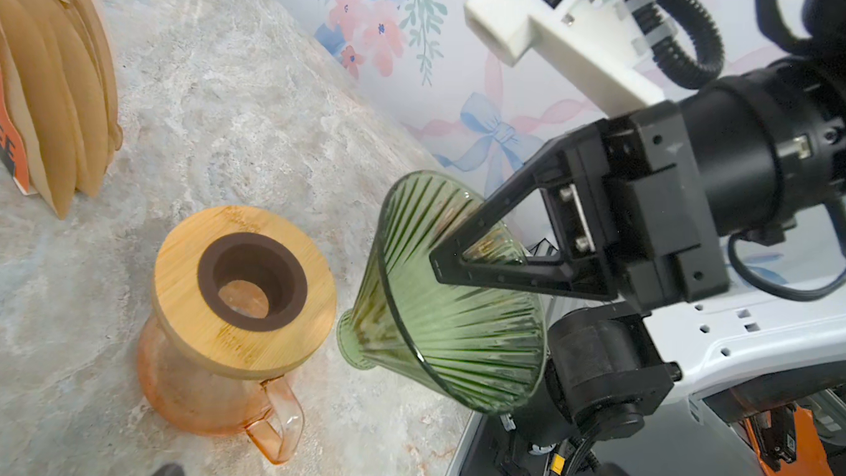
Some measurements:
right or left: where does the round bamboo lid have to go to get to the green ribbed dripper?
Answer: Right.
Fingers open to 22 centimetres. Is the round bamboo lid too wide for them?
Answer: No.
I need the image direction: is the round bamboo lid up or down from the green ribbed dripper in this shot?
Answer: Up.
